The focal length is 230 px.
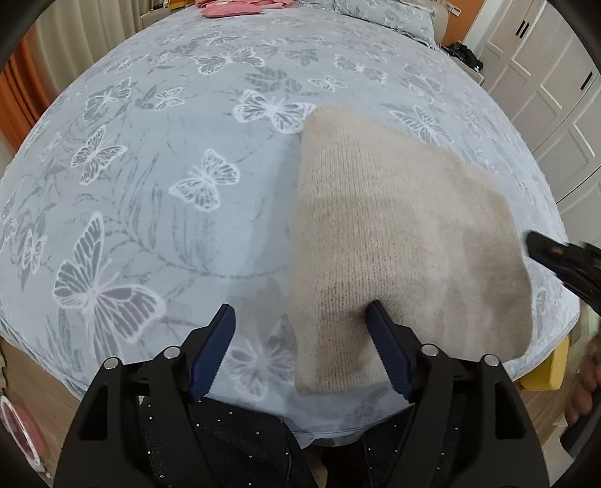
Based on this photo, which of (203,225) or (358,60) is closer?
(203,225)

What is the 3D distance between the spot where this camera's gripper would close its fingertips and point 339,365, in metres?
0.042

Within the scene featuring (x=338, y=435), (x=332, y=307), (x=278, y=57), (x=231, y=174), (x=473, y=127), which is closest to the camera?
(x=332, y=307)

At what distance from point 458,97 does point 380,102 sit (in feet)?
1.453

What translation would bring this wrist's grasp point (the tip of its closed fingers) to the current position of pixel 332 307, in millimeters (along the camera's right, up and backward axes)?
(18, 1, 10)

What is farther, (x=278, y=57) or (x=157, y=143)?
(x=278, y=57)

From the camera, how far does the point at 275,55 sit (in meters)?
0.359

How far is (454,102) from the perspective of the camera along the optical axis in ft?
1.460

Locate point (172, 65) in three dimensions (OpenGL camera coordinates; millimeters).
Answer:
(-261, 367, -311)

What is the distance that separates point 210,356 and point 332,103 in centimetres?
35.2

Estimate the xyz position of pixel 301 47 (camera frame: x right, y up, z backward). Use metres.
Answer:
(0.004, 0.467, -0.402)

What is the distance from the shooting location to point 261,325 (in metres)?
0.172

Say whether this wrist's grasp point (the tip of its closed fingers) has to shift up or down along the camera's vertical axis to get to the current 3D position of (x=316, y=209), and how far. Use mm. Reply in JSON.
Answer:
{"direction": "up", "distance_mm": 58}

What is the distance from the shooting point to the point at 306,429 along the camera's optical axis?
5.71 inches

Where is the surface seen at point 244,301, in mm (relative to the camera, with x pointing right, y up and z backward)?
(-44, -46, -178)

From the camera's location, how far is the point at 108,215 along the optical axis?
0.181m

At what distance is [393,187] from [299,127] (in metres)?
0.164

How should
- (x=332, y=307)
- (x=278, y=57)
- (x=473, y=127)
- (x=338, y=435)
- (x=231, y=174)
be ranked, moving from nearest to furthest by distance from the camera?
1. (x=332, y=307)
2. (x=338, y=435)
3. (x=231, y=174)
4. (x=278, y=57)
5. (x=473, y=127)

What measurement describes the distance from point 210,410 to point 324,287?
0.402 feet

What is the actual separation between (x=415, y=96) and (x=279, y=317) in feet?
1.678

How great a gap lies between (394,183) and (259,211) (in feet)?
0.398

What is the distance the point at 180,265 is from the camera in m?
0.178

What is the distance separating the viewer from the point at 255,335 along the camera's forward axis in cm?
16.8

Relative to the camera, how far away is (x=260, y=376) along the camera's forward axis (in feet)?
0.511

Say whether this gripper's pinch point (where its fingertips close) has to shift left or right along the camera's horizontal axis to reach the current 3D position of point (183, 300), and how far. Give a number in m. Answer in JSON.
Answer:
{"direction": "left", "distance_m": 0.094}

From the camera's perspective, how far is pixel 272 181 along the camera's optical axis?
0.227m

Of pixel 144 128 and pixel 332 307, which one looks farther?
pixel 144 128
